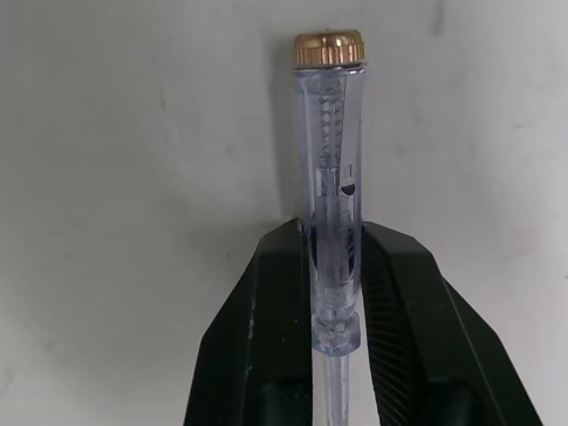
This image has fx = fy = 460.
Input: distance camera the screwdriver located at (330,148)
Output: Looks like 3.4 inches.
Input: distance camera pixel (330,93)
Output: Looks like 3.3 inches.
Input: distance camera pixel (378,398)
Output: Looks like 3.3 inches.
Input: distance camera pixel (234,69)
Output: Looks like 3.3 inches.
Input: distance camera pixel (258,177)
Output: Looks like 3.7 inches.
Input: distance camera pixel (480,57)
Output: Looks like 3.4 inches.
